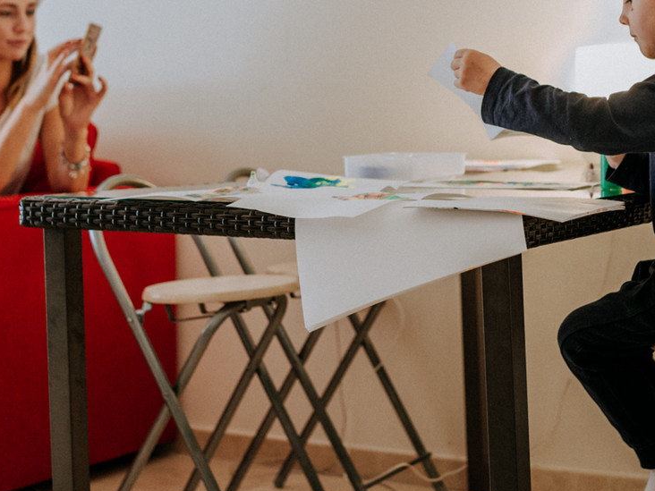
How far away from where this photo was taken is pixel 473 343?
2.59 metres

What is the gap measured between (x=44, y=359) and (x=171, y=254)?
481 millimetres

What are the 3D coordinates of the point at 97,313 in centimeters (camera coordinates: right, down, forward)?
(-52, 15, 272)

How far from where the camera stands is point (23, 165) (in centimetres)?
268

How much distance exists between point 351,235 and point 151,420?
1.61 meters

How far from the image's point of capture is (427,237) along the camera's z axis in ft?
4.64

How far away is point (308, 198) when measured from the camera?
1556 mm

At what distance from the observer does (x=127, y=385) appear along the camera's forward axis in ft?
9.24

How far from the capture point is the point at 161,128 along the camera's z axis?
300 cm

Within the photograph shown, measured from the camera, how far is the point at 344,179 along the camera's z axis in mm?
1947

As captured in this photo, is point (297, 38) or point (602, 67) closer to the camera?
point (602, 67)

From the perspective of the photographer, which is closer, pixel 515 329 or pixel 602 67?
pixel 515 329

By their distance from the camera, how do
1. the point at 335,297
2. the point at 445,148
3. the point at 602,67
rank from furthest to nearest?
1. the point at 445,148
2. the point at 602,67
3. the point at 335,297

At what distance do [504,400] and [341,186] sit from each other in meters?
0.52

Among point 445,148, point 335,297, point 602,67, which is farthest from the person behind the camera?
point 445,148

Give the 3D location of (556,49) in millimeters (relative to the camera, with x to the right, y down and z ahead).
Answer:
(489, -418, 2492)

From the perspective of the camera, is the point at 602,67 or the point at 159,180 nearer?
the point at 602,67

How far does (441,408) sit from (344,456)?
1.37 ft

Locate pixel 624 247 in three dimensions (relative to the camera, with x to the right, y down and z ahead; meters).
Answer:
(0.62, 0.00, 2.48)

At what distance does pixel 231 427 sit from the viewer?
9.83 feet

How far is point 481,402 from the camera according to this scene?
2.62 meters

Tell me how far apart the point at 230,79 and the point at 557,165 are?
0.92 m

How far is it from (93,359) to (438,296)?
0.79m
